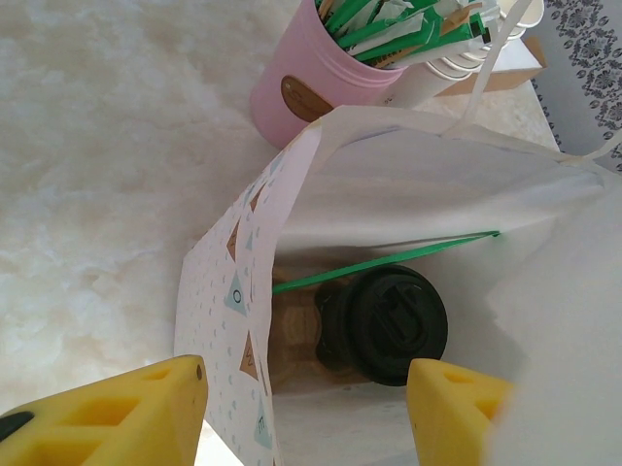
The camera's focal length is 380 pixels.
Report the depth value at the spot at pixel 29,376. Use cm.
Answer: 28.2 cm
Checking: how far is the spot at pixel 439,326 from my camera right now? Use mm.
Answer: 288 mm
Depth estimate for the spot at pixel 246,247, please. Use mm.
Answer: 134 mm
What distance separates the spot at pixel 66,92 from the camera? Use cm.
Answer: 34.2 cm
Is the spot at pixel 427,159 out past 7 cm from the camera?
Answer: yes
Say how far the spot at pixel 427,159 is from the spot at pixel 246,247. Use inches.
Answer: 3.5 in
